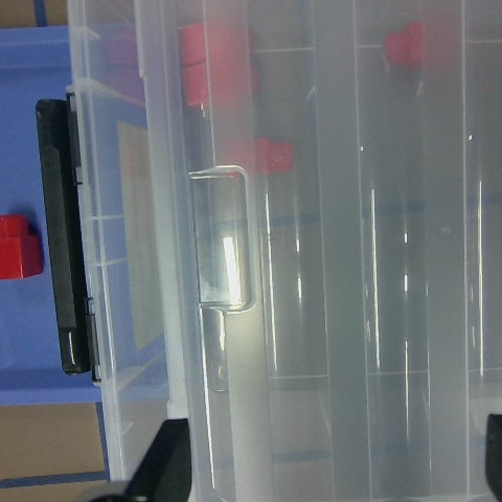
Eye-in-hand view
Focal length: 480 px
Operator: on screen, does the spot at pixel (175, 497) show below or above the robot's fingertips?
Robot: below
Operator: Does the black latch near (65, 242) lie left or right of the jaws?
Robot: left
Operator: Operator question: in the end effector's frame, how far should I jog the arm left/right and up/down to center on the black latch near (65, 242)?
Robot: left: 16.2 centimetres and up: 4.7 centimetres
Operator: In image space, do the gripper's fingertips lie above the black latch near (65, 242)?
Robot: no
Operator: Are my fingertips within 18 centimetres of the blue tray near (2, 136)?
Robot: no
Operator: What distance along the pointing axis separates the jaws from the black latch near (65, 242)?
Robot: 15.4 centimetres
